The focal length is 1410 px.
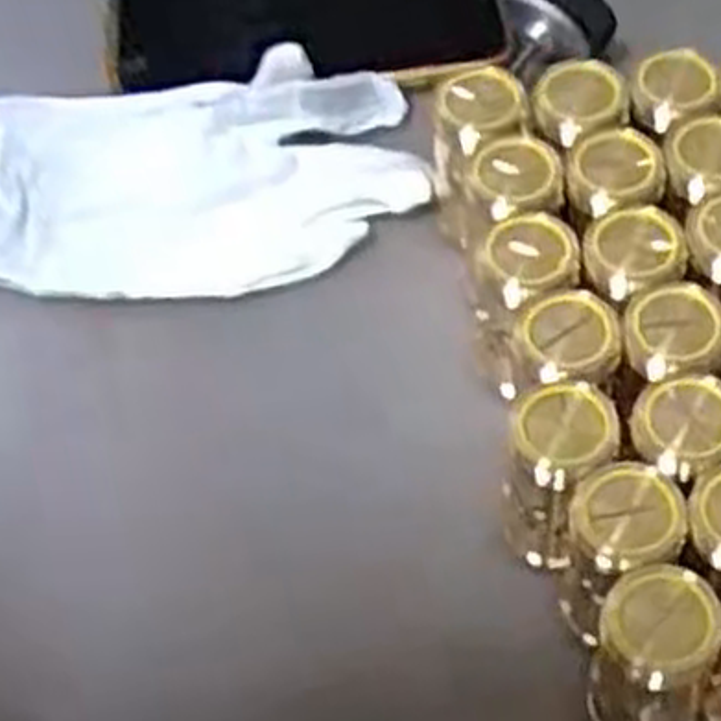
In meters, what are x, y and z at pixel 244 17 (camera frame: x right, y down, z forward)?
(-0.047, -0.142, 0.598)

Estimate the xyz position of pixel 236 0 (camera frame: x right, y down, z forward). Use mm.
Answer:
(-50, -147, 592)

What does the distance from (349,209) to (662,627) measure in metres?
0.206

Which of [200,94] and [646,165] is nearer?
[646,165]

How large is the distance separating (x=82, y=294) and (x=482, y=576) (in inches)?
6.80

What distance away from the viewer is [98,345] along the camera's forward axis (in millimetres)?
493

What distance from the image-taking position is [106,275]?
0.502 meters

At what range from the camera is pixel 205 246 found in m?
0.503

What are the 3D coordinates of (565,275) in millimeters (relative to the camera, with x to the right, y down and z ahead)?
(61, -26, 420)

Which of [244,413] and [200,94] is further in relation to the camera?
[200,94]

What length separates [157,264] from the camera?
1.641ft

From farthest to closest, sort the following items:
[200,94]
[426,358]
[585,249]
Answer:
[200,94]
[426,358]
[585,249]

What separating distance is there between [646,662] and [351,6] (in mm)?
343

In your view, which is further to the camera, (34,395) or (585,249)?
(34,395)

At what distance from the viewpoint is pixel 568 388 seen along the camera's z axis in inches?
15.60

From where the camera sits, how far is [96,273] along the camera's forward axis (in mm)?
503

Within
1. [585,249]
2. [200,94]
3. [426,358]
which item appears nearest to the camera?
[585,249]

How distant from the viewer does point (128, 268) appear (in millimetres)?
502

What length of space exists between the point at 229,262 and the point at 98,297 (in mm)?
47

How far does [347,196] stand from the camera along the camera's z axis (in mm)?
503

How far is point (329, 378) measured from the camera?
47.7 cm

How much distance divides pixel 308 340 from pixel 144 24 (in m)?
0.194

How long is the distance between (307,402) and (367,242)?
64 millimetres
